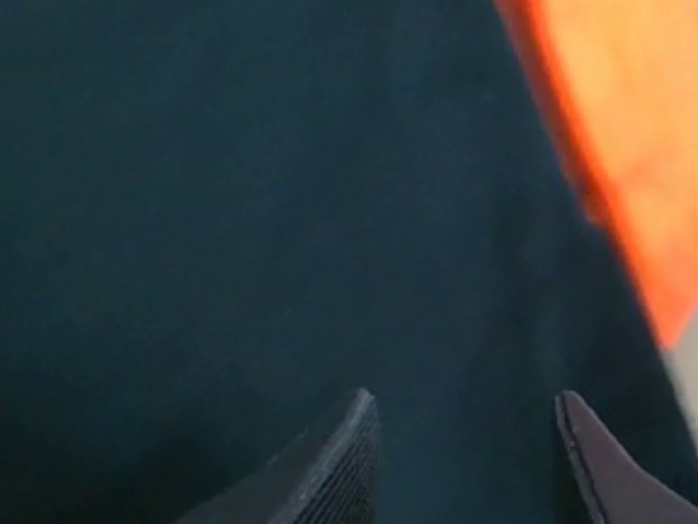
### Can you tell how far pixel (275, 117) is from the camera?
20.9 cm

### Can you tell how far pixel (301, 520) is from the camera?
9.9 cm

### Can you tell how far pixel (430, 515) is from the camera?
23.1 cm

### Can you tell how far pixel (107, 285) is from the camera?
16.4 cm

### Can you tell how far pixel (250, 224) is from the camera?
19.6 cm

